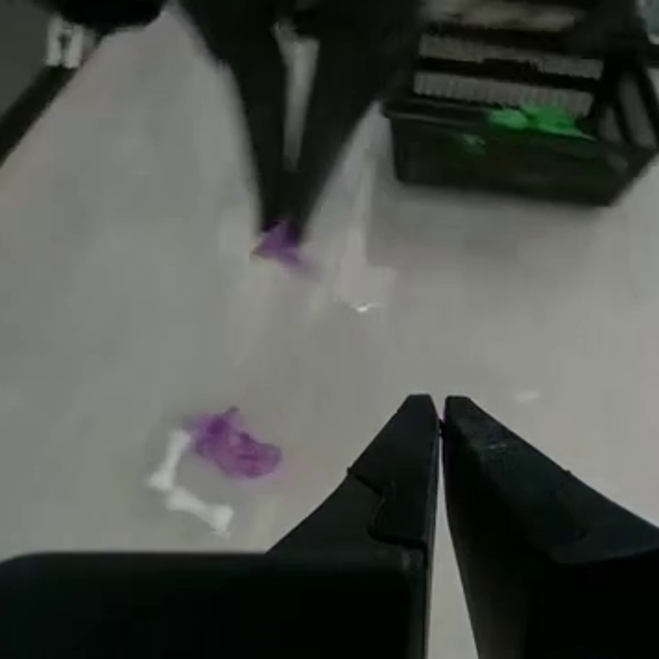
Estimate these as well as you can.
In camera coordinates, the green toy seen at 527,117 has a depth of 38.7cm.
